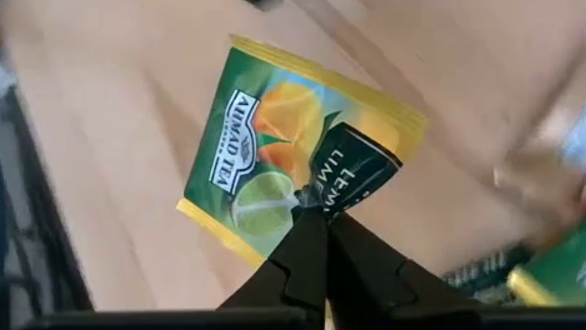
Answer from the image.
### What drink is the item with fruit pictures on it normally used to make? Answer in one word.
Tea

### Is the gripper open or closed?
Closed, pinching a packet

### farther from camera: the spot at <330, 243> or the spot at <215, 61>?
the spot at <215, 61>

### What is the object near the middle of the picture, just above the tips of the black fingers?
It is an Ahmad Tea sachet with a lemon and lime label.

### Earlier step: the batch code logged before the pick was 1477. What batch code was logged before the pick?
The batch code logged before the pick was 1477.

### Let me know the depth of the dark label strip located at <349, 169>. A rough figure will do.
10 cm

